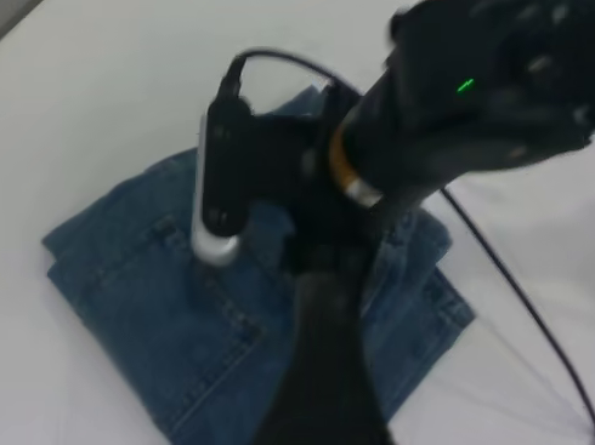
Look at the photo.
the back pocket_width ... 9.3 cm.
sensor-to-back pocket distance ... 54.8 cm.
